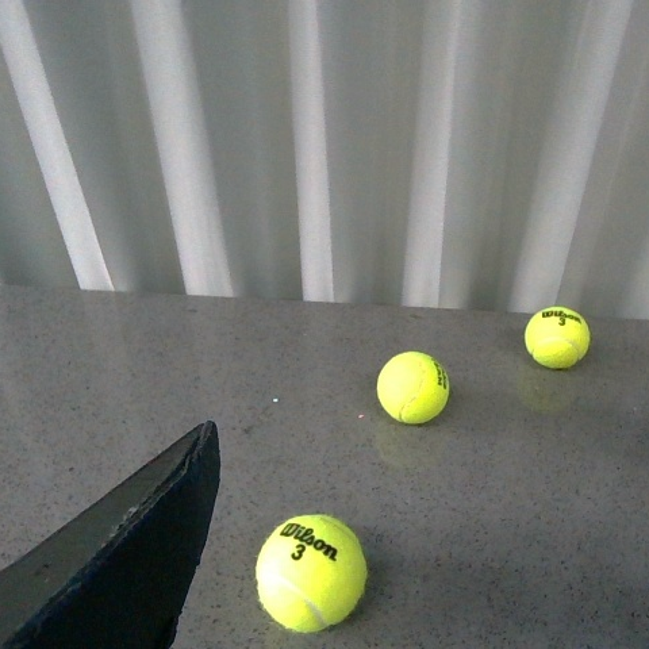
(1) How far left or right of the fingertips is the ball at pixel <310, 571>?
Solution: left: 0.052 m
